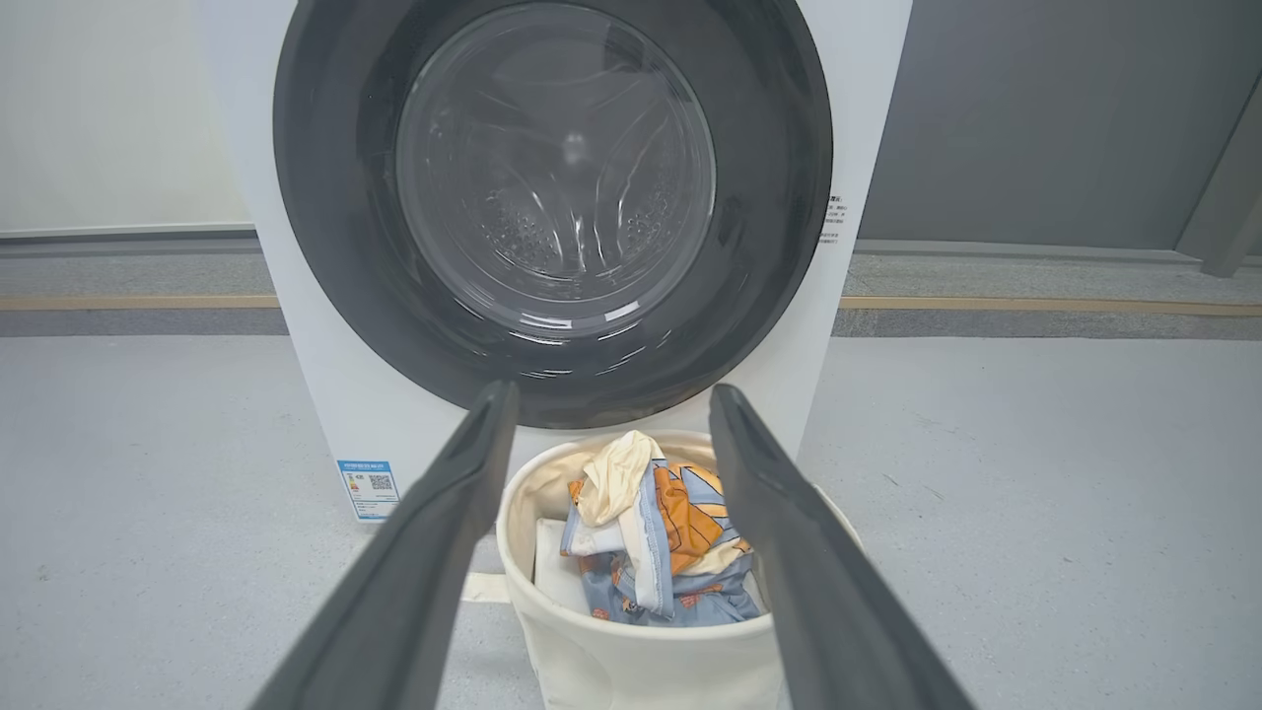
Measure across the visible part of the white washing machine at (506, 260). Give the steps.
Real size: about 63.4 cm
Edge pixels: (267, 260), (848, 260)
Size in the image = 848 - 267 = 581 px
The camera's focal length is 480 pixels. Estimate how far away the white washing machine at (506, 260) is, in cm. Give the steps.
Depth = focal length * real size / size in the image = 480 * 63.4 / 581 = 52.4 cm
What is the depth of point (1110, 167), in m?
1.589
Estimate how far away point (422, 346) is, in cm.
53.3
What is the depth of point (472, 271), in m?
0.552
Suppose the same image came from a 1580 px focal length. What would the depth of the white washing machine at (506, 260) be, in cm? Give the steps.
Depth = focal length * real size / size in the image = 1580 * 63.4 / 581 = 172.4 cm
